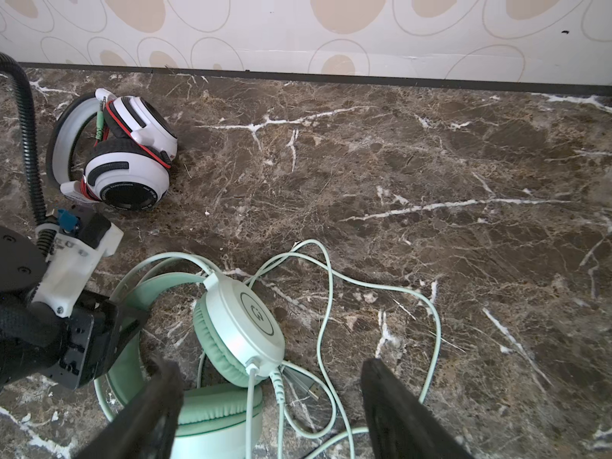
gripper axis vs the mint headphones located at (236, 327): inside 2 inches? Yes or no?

no

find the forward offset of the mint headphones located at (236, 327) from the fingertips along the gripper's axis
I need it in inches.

3.9 inches

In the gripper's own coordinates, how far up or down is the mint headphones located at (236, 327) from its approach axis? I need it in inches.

down 3.3 inches

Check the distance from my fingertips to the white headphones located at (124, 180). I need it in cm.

29.9 centimetres

